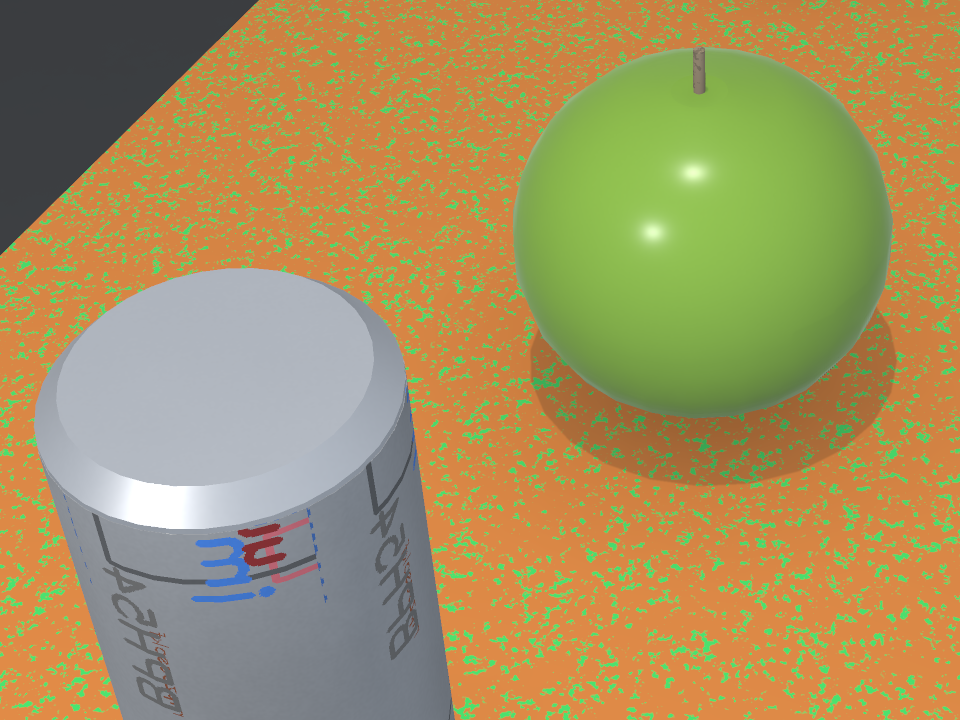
How far away does the spot at pixel (919, 352) sit from the point where this was shot? ~47.6 cm
If I drew a straight line from the spot at pixel (334, 290) to the spot at pixel (613, 342), how long would it be? ~13.6 cm
Depth of the spot at pixel (334, 290) from the viewer? ~30.2 cm
Distance between the spot at pixel (262, 645) and the spot at pixel (327, 341) please ~4.4 cm
How far away does the spot at pixel (327, 341) sit from the point where this was shot? ~29.3 cm
Along the viewing direction, how far away is the spot at pixel (613, 342)? ~42.8 cm
How far does the camera sit from the spot at pixel (262, 645)? ~29.0 cm
Guess how far the spot at pixel (157, 380) is from the lens. ~29.0 cm
